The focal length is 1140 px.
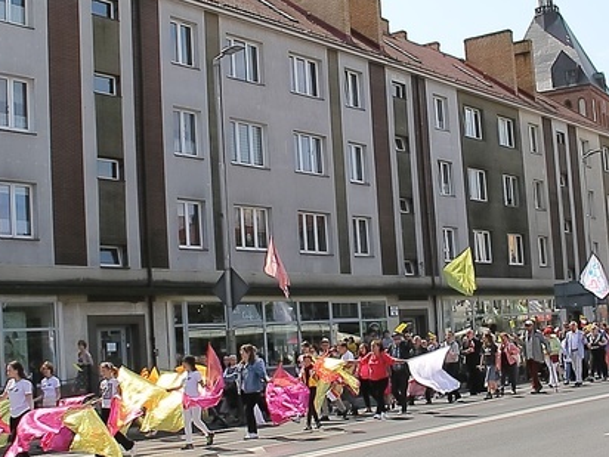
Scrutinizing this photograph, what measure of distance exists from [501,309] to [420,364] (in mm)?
21909

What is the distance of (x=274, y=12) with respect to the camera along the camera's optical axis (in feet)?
129

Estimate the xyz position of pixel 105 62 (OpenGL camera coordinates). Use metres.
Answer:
(-5.25, 4.37, -30.19)

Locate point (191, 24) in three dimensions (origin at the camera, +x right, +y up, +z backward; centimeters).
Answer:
(-331, 597, -3338)

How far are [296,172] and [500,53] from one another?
78.5 feet

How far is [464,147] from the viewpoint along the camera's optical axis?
1819 inches

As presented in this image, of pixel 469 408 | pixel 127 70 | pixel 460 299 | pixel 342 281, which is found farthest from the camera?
pixel 460 299

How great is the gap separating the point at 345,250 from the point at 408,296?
4.15 metres

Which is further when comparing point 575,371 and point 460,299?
point 460,299

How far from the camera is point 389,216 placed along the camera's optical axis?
4042 cm

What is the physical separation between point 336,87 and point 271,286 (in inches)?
331

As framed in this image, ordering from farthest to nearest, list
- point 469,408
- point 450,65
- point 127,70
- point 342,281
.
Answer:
1. point 450,65
2. point 342,281
3. point 127,70
4. point 469,408

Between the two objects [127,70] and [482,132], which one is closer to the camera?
[127,70]

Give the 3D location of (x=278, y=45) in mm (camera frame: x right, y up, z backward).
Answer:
(-828, 5869, -36459)

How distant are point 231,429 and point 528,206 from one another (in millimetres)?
28983

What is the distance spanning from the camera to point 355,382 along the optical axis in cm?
2399

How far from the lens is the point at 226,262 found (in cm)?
2920

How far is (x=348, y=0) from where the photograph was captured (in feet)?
145

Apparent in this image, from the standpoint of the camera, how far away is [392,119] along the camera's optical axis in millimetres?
41785

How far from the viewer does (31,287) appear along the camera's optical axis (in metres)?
26.8

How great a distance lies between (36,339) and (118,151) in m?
5.57

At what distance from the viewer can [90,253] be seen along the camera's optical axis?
2869 cm
